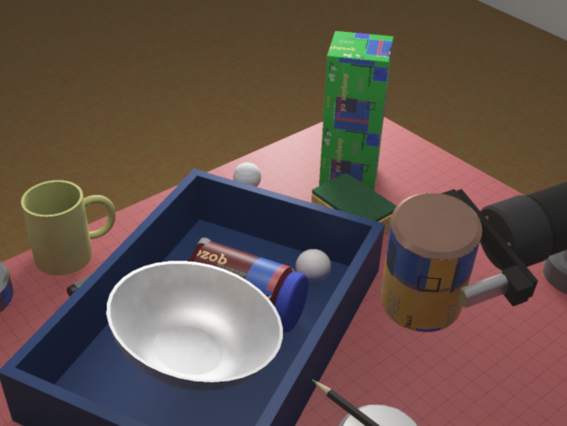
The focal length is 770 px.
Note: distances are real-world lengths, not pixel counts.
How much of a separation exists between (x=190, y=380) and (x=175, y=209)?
0.311 metres

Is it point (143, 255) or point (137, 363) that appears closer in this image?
point (137, 363)

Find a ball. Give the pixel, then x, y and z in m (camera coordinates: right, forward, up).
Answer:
[314, 265], at (0.036, 0.914, -0.062)

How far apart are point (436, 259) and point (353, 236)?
31.8cm

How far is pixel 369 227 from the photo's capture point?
0.921 m

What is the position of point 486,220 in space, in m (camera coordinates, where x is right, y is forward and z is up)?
(0.182, 0.705, -0.006)

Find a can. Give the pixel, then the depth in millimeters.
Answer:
(429, 260), 626 millimeters

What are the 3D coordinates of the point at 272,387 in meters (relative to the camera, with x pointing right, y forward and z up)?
(-0.011, 0.815, -0.183)

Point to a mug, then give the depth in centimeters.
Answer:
(63, 231), 90.9 centimeters

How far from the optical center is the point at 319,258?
0.918 metres

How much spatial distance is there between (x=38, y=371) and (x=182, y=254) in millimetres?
261

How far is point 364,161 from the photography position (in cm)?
105.5

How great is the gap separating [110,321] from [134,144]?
2.120m

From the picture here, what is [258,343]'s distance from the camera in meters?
0.803

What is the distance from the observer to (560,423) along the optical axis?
2.606 ft

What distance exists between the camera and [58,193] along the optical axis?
0.956 meters

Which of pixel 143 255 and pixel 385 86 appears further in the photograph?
pixel 385 86

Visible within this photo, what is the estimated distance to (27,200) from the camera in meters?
0.927

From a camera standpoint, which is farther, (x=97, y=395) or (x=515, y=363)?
(x=515, y=363)

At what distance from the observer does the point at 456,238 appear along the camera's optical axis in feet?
2.073
